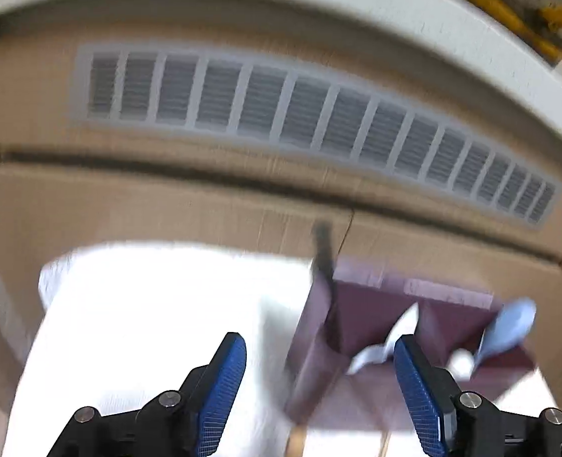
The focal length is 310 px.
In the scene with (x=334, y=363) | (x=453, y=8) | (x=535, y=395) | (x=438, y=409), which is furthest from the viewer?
(x=535, y=395)

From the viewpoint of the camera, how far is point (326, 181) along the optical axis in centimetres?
28.8

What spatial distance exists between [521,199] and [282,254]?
1.007ft

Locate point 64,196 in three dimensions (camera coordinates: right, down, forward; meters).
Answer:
(-0.241, -0.041, 0.278)

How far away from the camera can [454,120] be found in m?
0.25

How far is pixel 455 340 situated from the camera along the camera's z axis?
0.23 meters

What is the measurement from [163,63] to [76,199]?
0.562 ft

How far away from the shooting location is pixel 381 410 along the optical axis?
6.66 inches

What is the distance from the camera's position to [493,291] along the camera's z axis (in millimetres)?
387

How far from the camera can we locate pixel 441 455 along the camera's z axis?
5.4 centimetres

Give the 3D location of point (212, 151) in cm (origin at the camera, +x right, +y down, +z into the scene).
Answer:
(-6.2, -6.9, 26.6)

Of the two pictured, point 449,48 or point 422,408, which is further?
point 449,48

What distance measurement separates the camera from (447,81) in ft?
0.76

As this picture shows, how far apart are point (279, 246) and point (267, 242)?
0.046ft

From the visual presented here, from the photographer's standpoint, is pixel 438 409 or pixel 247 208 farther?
pixel 247 208

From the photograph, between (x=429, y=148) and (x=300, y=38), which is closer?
(x=300, y=38)

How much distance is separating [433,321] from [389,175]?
0.482ft

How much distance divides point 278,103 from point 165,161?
0.12 metres

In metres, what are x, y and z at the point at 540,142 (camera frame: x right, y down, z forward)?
(0.300, -0.113, 0.257)

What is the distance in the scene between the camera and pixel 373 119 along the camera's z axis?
0.834 ft

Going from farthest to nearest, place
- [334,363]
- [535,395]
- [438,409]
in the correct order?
1. [535,395]
2. [334,363]
3. [438,409]

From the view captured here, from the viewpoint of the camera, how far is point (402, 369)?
9.6 centimetres

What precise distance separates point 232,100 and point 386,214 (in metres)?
0.19
